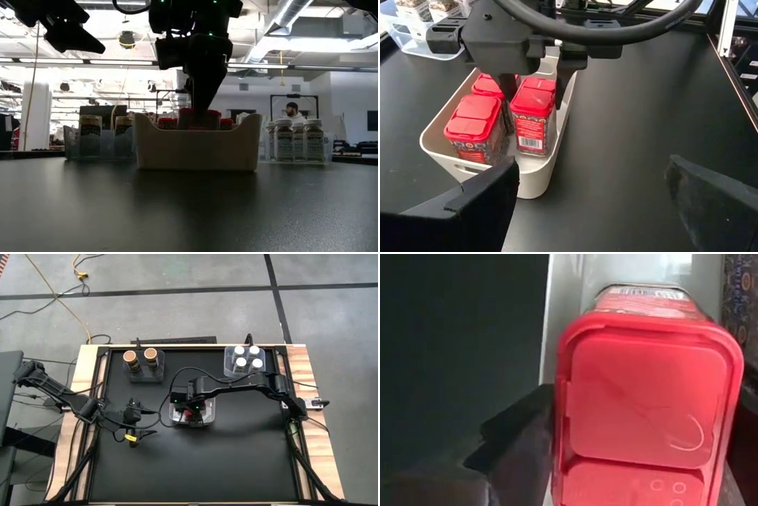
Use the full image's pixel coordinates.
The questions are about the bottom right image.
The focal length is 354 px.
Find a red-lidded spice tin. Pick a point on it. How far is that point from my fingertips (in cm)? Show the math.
Where the fingertips would meet: at (638, 399), depth: about 10.9 cm
Red-lidded spice tin: at (646, 418), depth: about 9.3 cm
Forward = object depth - fingertip depth = 9.3 - 10.9 = -1.6 cm
Right of the fingertips: about 0.1 cm
Down from the fingertips: about 0.2 cm
Distance = sqrt(forward^2 + right^2 + down^2) = sqrt((-1.6)^2 + 0.1^2 + 0.2^2) = 1.6 cm
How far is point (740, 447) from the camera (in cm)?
9.4
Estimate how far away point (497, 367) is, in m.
0.197
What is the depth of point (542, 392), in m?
0.099
